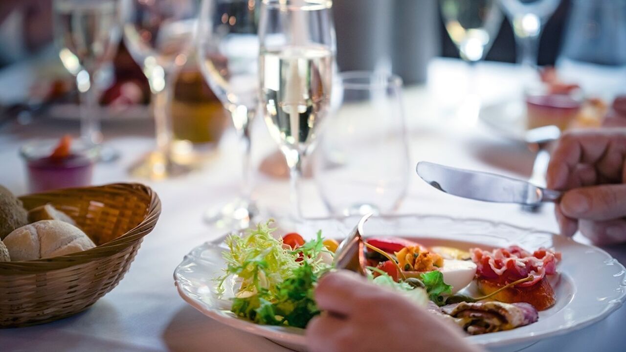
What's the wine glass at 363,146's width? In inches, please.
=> 3
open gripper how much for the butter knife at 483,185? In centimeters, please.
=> 2
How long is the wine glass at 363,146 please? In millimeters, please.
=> 113
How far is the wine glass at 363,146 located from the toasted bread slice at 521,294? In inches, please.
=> 8
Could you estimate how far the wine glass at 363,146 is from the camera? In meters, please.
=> 0.86
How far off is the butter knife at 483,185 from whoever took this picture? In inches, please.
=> 32
